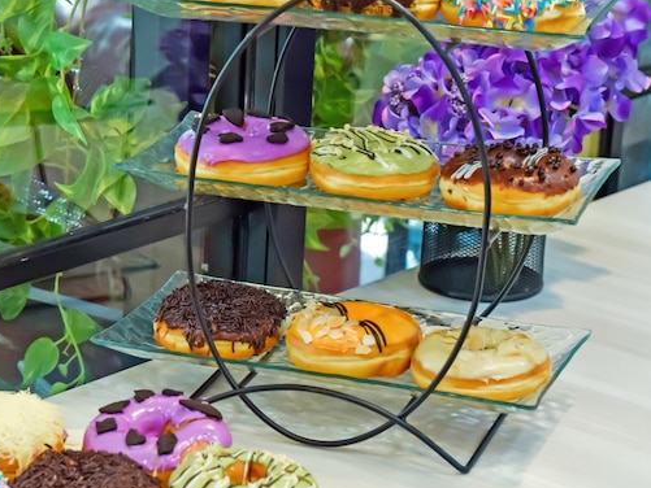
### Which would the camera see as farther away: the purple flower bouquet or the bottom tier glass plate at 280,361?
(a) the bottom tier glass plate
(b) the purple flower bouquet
b

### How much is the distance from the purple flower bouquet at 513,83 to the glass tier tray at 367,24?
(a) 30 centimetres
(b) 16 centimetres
a

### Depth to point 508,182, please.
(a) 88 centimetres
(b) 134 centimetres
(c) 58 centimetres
b

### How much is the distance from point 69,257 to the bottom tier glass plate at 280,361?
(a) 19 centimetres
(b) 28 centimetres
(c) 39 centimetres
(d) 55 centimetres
a

